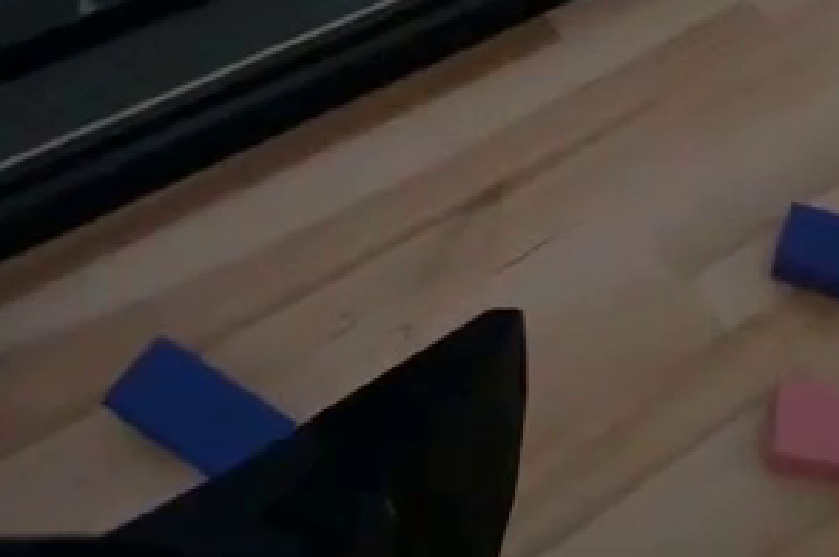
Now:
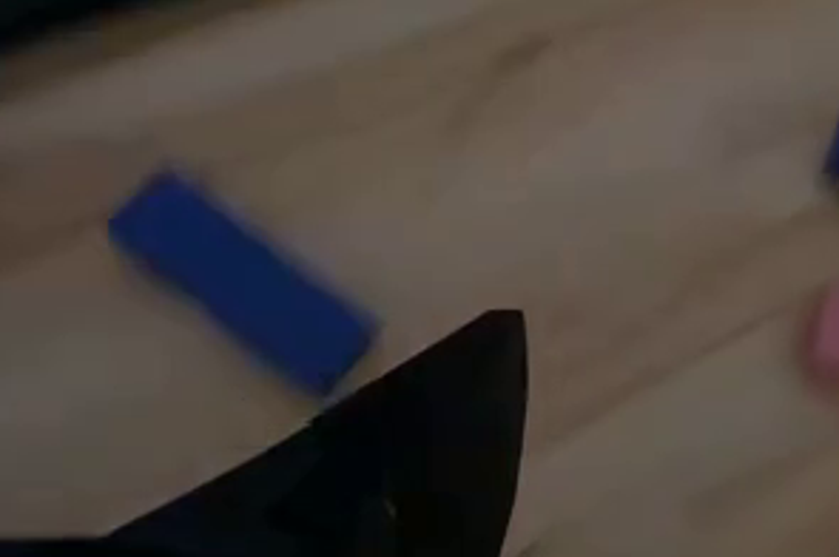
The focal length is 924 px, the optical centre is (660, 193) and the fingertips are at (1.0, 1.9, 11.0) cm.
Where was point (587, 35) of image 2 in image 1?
[542, 174]
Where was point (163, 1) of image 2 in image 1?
[159, 188]
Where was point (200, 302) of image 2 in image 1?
[189, 464]
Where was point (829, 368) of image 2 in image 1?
[789, 462]
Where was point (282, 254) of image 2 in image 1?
[272, 403]
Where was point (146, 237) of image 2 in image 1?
[137, 408]
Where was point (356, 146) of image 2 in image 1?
[335, 298]
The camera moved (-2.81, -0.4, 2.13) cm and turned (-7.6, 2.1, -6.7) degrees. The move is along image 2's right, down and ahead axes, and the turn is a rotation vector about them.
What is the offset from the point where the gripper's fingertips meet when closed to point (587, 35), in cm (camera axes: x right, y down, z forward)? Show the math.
In image 1: (542, 174)
Lens distortion: small
Without the rotation = (542, 174) rotated by (7.6, -2.1, 6.7) degrees = (516, 34)
Parallax in x = 516 - 587 = -71 px
Pixels from centre = 516 - 660 = -144 px
Depth = (focal length * move right - pixels from centre * move ahead) / parallax = (924 * (-2.81) - (-144) * 2.13) / (-71) = (-2596.44 - (-306.72)) / (-71) = -2289.72 / (-71) = 32.2 cm
Right of the camera = (x - centre x) * depth / focal length = (587 - 660) * 32.2 / 924 = -2.5 cm
Down from the camera = (y - centre y) * depth / focal length = (35 - 193) * 32.2 / 924 = -5.5 cm
From the fingertips = (right, down, depth) - fingertips = (-2.5, -5.5, 32.2) - (1.0, 1.9, 11.0) = (-3.5, -7.4, 21.2) cm
Between the fingers? no
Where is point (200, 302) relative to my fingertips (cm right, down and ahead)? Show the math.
In image 1: (189, 464)
Lens distortion: small
Without the rotation = (189, 464) rotated by (7.6, -2.1, 6.7) degrees = (137, 282)
Parallax in x = 137 - 200 = -63 px
Pixels from centre = 137 - 660 = -523 px
Depth = (focal length * move right - pixels from centre * move ahead) / parallax = (924 * (-2.81) - (-523) * 2.13) / (-63) = (-2596.44 - (-1113.99)) / (-63) = -1482.45 / (-63) = 23.5 cm
Right of the camera = (x - centre x) * depth / focal length = (200 - 660) * 23.5 / 924 = -11.7 cm
Down from the camera = (y - centre y) * depth / focal length = (302 - 193) * 23.5 / 924 = 2.8 cm
From the fingertips = (right, down, depth) - fingertips = (-11.7, 2.8, 23.5) - (1.0, 1.9, 11.0) = (-12.7, 0.9, 12.5) cm
Between the fingers? no
